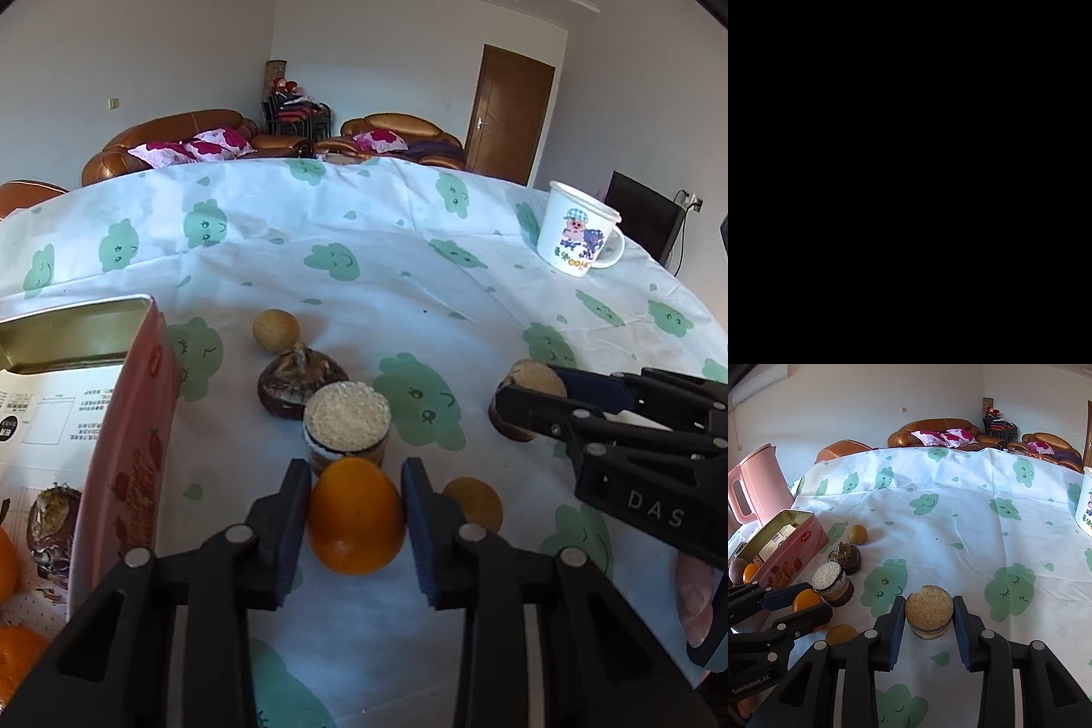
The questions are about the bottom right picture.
Operator: Which object lies further away from the lens, the surface at x=954, y=477 or the round layered cake at pixel x=928, y=615?
Robot: The surface at x=954, y=477 is farther.
Operator: Of the surface at x=1025, y=632 and the surface at x=1011, y=447, which is a longer way from the camera?
Robot: The surface at x=1011, y=447, I'd say.
Operator: Which has the larger distance to the camera, the surface at x=1046, y=453 or the surface at x=811, y=642?
Robot: The farther one is the surface at x=1046, y=453.
Operator: Give me the depth of the surface at x=874, y=582. No need to be exact.
Robot: About 17 centimeters from the camera.
Operator: Please tell me the depth of the surface at x=841, y=423 as seen from the camera. No need to be exact.
Robot: The surface at x=841, y=423 sits about 181 centimeters away.
Operator: Quick check: how far is the round layered cake at pixel x=928, y=615 from the surface at x=954, y=477? No need to be exact.
Robot: Estimated: 27 centimeters.
Operator: How far apart, point to point, are the surface at x=811, y=642 and the surface at x=1011, y=447? No need to be exact.
Robot: About 362 centimeters apart.
